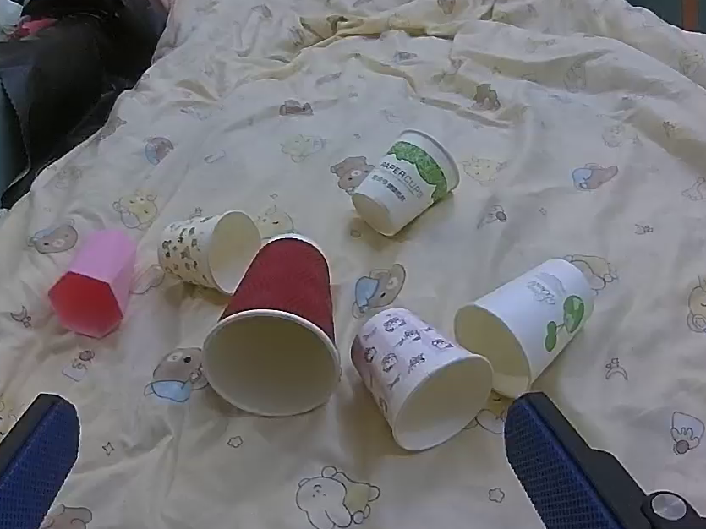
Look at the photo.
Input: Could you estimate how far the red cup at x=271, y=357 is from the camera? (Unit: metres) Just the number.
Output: 0.323
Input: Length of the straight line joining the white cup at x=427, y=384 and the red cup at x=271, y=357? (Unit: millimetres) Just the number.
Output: 102
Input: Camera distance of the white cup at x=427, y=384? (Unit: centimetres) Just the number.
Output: 26.7
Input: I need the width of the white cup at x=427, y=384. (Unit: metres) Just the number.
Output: 0.059
